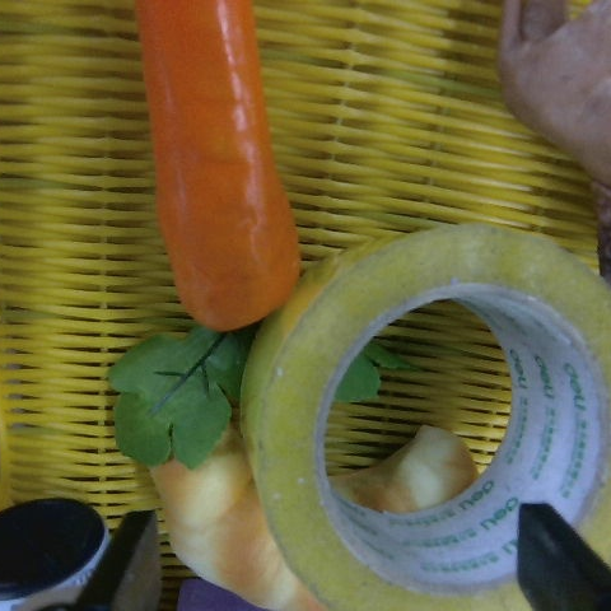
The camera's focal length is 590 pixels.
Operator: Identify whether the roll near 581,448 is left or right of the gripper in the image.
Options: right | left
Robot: right
